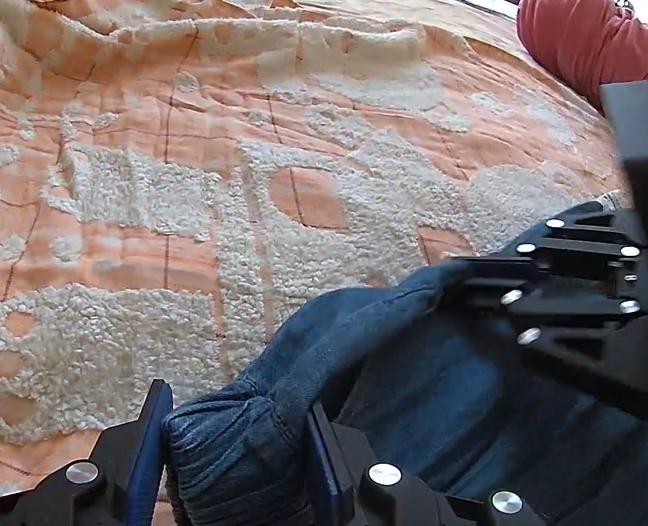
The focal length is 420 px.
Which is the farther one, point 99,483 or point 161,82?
point 161,82

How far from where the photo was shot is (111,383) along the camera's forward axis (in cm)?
14.9

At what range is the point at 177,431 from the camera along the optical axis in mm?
99

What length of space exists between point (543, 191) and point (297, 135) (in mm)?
248

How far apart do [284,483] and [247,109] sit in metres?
0.278

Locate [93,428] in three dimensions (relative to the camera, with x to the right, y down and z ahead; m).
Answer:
(-0.087, 0.064, 0.135)

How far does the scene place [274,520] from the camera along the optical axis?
10.2cm

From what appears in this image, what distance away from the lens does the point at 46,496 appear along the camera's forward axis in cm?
5.5

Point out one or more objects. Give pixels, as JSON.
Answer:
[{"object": "blue denim pants", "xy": [476, 421]}, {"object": "red bolster pillow", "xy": [614, 39]}]

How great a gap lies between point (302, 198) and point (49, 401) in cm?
18.2

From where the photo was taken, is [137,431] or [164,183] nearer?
[137,431]

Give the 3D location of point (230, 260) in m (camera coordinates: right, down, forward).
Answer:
(-0.047, -0.001, 0.209)

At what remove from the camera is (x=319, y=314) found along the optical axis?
0.144 m

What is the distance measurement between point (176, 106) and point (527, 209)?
0.986 ft

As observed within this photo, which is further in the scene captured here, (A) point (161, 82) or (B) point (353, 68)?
(B) point (353, 68)

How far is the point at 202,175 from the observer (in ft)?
0.804

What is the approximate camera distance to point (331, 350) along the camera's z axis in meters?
0.132

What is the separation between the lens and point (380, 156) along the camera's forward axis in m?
0.317
